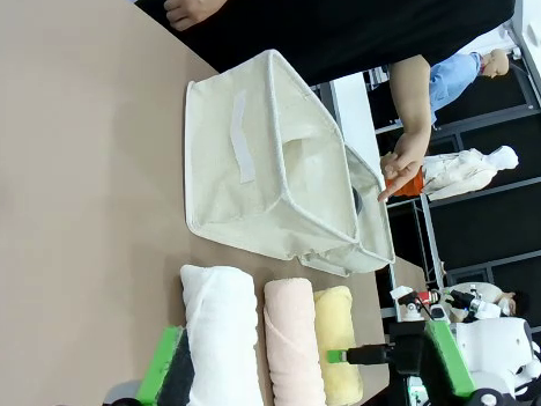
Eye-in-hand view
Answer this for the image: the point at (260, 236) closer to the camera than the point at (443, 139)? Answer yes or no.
Yes.
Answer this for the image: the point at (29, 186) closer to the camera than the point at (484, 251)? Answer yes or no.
Yes.
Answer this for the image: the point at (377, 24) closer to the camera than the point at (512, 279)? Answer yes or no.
Yes.
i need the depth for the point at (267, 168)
0.466 meters.
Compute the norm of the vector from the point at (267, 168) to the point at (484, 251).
3.831 meters.
